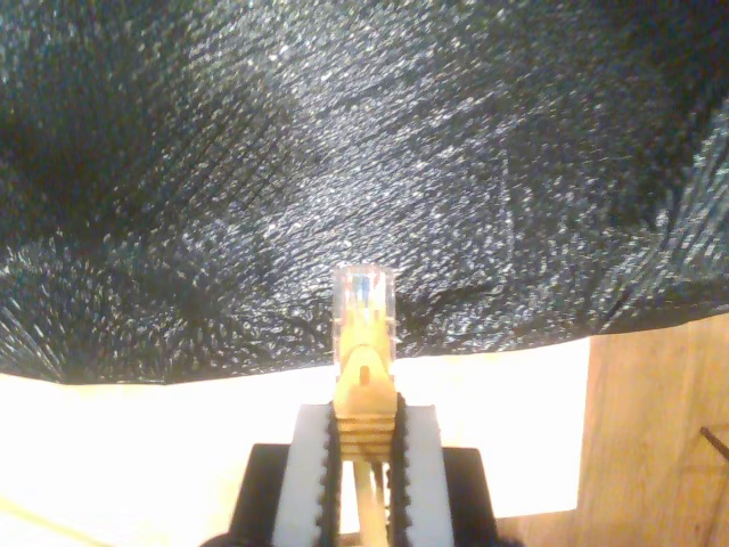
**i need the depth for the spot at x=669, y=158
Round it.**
The spot at x=669, y=158 sits about 0.42 m away.

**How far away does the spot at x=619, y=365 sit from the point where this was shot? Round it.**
Somewhere near 1.39 m.

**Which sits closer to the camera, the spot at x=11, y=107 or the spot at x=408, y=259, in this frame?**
Pretty sure it's the spot at x=11, y=107.

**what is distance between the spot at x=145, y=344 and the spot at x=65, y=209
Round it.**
Somewhere around 0.09 m.

